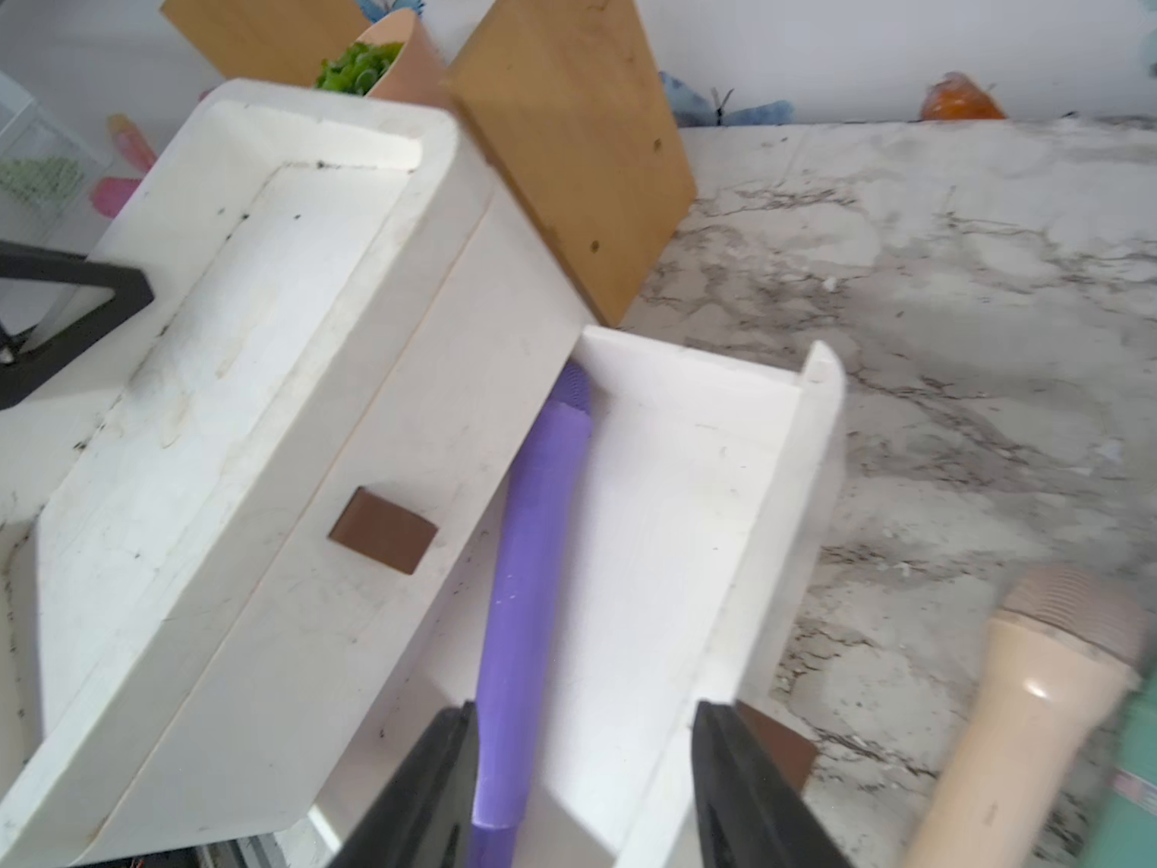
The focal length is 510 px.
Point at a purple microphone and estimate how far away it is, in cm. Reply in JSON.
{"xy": [553, 450], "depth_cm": 26.7}
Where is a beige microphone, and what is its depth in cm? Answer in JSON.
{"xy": [1064, 637], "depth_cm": 20.7}
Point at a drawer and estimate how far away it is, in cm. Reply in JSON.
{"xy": [715, 457], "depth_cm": 26.9}
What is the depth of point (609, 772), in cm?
23.4
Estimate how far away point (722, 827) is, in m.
0.080
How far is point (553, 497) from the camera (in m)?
0.267
